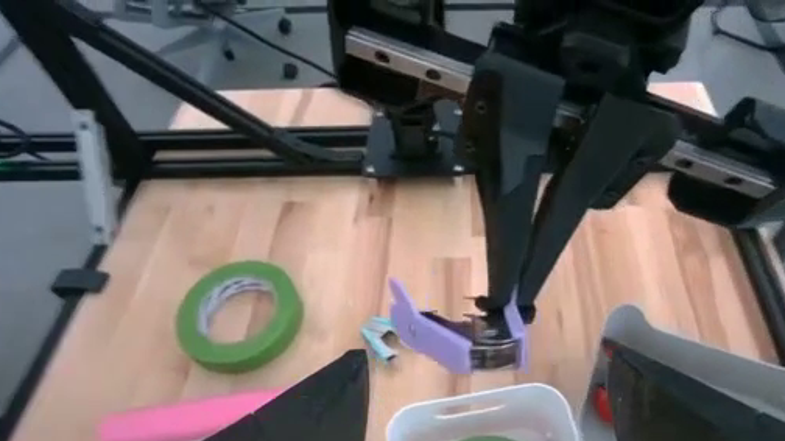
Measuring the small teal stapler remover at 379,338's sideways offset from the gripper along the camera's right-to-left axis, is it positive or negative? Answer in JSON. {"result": "positive"}
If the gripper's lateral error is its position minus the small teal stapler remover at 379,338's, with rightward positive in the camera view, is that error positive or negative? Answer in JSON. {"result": "positive"}
